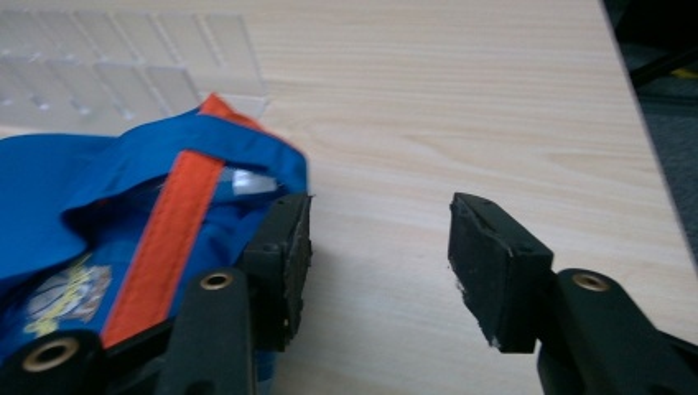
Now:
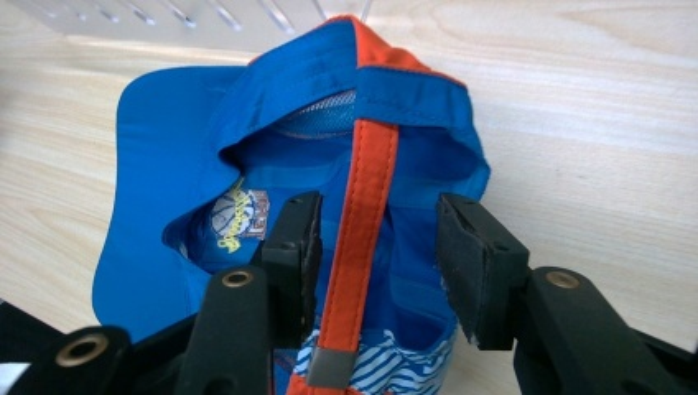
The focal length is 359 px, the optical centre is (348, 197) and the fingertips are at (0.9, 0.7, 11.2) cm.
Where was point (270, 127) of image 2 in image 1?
[132, 198]
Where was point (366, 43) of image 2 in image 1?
[212, 105]
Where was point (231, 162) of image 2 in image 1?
[78, 231]
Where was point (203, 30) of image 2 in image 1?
[95, 117]
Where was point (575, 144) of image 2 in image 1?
[414, 229]
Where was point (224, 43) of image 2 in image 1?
[112, 129]
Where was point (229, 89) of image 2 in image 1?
[95, 157]
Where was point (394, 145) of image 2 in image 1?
[214, 178]
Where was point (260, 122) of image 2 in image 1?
[118, 187]
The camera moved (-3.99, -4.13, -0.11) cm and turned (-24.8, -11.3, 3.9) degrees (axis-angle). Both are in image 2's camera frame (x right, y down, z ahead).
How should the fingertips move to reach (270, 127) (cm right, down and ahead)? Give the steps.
Match in image 1: (132, 198)
Lens distortion: small
Without the rotation = (132, 198) rotated by (24.8, 11.3, -3.9) degrees = (202, 53)
Disparity in y = 53 - 127 = -74 px
Pixels from centre = 53 - 197 = -144 px
Depth = (focal length · move down - pixels from centre · move ahead) / disparity = (359 · (-4.13) - (-144) · (-0.11)) / (-74) = (-1482.67 - 15.84) / (-74) = -1498.51 / (-74) = 20.3 cm
Right of the camera = (x - centre x) · depth / focal length = (270 - 348) · 20.3 / 359 = -4.4 cm
Down from the camera = (y - centre y) · depth / focal length = (127 - 197) · 20.3 / 359 = -4.0 cm
From the fingertips = (right, down, depth) - fingertips = (-4.4, -4.0, 20.3) - (0.9, 0.7, 11.2) = (-5.3, -4.7, 9.1) cm
Between the fingers? no
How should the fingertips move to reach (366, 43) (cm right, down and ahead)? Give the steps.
Match in image 1: (212, 105)
Lens distortion: small
Without the rotation = (212, 105) rotated by (24.8, 11.3, -3.9) degrees = (255, -72)
Disparity in y = -72 - 43 = -115 px
Pixels from centre = -72 - 197 = -269 px
Depth = (focal length · move down - pixels from centre · move ahead) / disparity = (359 · (-4.13) - (-269) · (-0.11)) / (-115) = (-1482.67 - 29.59) / (-115) = -1512.26 / (-115) = 13.2 cm
Right of the camera = (x - centre x) · depth / focal length = (366 - 348) · 13.2 / 359 = 0.7 cm
Down from the camera = (y - centre y) · depth / focal length = (43 - 197) · 13.2 / 359 = -5.7 cm
From the fingertips = (right, down, depth) - fingertips = (0.7, -5.7, 13.2) - (0.9, 0.7, 11.2) = (-0.2, -6.4, 2.0) cm
Between the fingers? no
